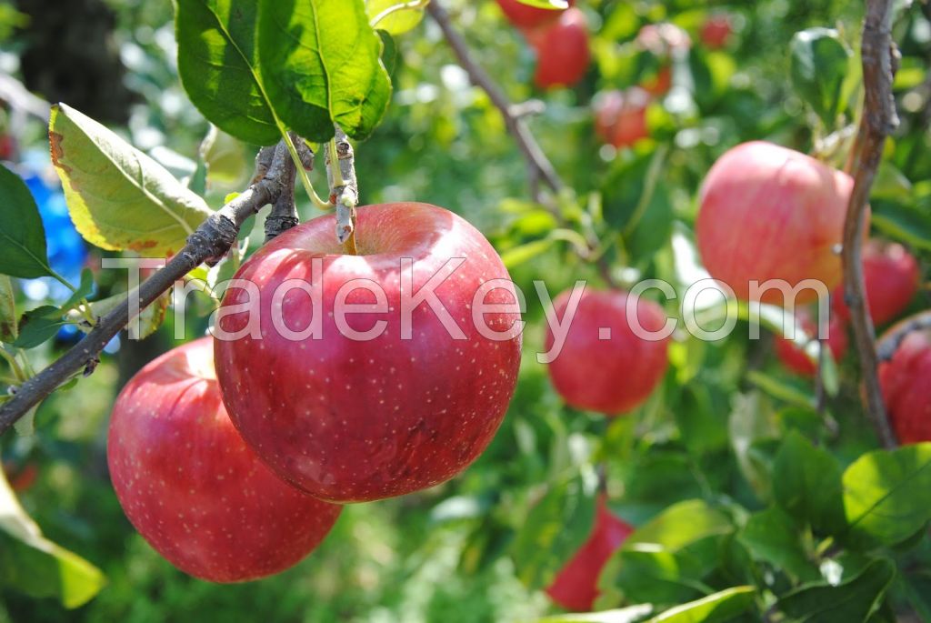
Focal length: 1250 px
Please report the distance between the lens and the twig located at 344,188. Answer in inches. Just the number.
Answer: 13.0
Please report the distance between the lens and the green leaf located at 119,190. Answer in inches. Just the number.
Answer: 14.5
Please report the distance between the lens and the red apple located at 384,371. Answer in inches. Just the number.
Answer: 12.6
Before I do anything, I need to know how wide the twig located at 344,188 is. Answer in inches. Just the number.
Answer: 0.3
